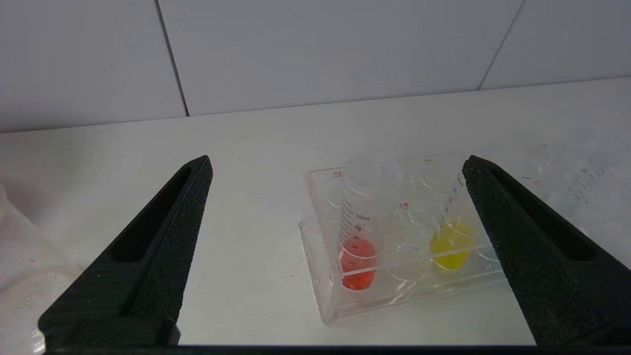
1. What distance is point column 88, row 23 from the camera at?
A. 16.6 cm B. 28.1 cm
B
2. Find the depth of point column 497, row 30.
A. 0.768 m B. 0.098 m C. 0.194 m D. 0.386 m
D
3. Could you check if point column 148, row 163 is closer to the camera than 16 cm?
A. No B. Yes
A
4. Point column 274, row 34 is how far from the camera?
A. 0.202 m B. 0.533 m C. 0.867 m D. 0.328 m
D
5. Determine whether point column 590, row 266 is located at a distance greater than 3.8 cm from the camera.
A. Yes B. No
A
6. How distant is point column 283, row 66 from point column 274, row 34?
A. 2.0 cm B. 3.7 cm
B
